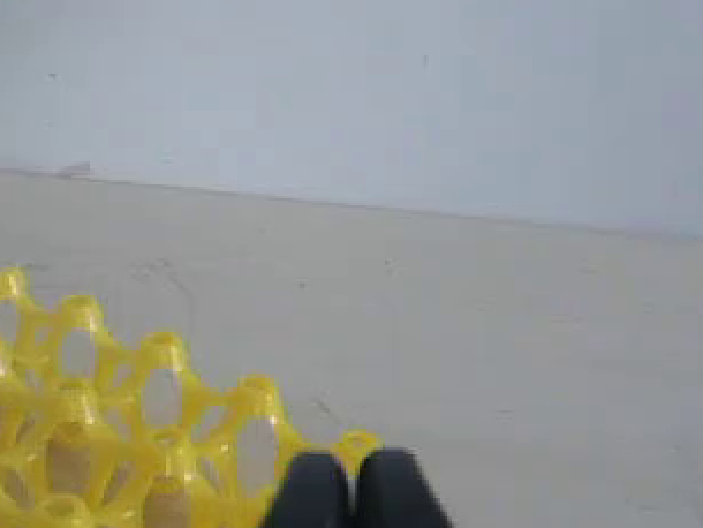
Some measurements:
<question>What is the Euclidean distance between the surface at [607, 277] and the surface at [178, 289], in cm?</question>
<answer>Roughly 24.0 cm.</answer>
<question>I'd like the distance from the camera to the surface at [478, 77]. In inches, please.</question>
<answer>Roughly 25.9 in.</answer>
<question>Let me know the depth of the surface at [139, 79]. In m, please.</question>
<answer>Somewhere near 0.675 m.</answer>
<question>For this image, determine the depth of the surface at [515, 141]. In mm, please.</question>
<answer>It's roughly 675 mm from the lens.</answer>
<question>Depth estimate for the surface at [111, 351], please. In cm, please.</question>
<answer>Depth: 47.7 cm.</answer>
